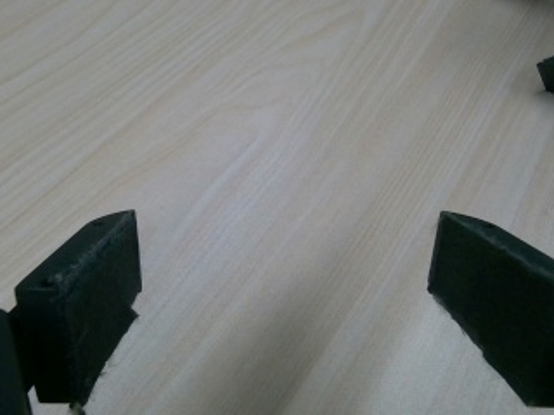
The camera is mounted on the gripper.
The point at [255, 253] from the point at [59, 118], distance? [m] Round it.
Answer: Approximately 0.13 meters
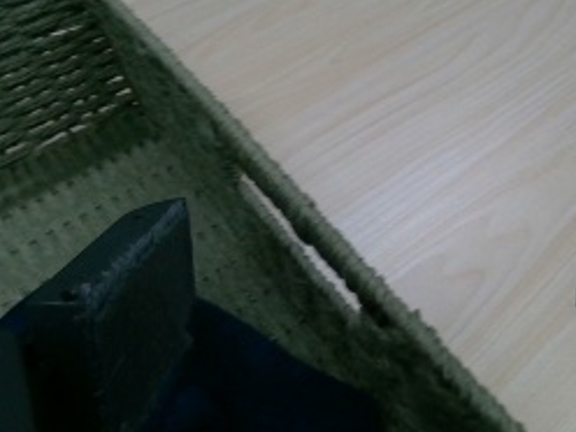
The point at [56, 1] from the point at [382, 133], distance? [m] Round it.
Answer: Approximately 0.20 meters
